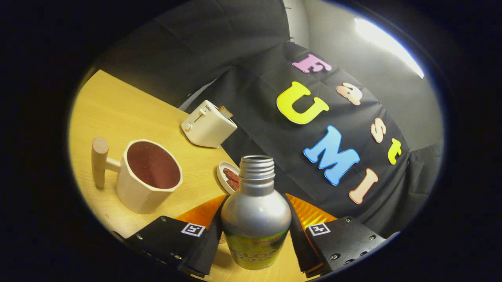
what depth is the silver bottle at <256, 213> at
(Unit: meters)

0.087

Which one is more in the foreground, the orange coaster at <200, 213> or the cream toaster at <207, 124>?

orange coaster

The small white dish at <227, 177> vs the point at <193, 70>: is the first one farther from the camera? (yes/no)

no

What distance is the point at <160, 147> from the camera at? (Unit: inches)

5.5

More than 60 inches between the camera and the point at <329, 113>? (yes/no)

no

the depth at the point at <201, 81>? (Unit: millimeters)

904

